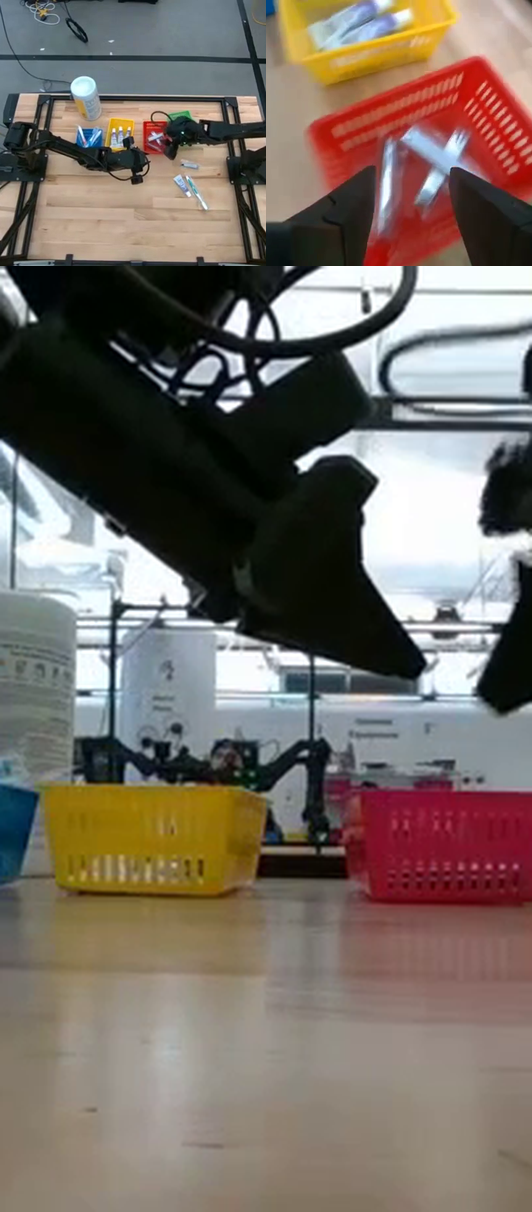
Fingertips to the red basket @ [497, 140]: how far? Tell me briefly.
12.8 cm, roughly.
